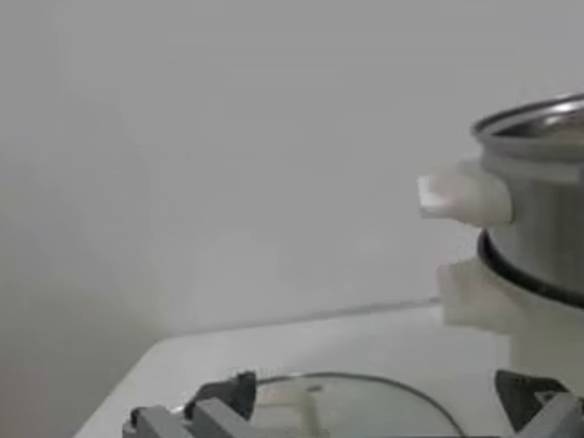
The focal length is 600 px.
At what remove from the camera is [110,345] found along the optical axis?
75.8 cm

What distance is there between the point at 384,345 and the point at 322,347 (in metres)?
0.064

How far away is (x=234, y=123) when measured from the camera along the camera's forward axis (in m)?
0.662

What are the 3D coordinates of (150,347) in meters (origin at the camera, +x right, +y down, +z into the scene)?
(-0.159, 0.146, 0.692)

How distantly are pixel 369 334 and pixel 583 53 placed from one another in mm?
357

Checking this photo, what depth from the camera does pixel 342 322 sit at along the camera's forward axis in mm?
663

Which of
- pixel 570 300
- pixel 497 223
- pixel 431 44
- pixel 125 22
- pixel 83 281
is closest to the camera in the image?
pixel 570 300

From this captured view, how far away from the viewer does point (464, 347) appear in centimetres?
55.3

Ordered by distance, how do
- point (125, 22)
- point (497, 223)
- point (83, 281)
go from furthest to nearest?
point (83, 281)
point (125, 22)
point (497, 223)

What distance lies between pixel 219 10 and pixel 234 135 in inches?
5.09

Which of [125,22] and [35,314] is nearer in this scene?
[125,22]

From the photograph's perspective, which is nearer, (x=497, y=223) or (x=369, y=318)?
(x=497, y=223)

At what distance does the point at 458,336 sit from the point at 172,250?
0.340m

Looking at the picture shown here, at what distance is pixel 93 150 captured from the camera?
69.8cm

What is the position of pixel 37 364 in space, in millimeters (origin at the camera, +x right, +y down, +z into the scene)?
(-321, 185, 784)

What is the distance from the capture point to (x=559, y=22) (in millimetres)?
578

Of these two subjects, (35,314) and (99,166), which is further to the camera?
(35,314)

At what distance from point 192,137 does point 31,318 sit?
1.032 feet

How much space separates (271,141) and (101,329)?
1.045ft

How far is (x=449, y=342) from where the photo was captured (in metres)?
0.571

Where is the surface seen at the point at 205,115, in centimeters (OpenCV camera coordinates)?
(-9.2, -11.1, 66.6)

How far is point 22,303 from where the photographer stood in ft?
2.507

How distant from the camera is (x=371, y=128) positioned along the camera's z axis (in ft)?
2.091
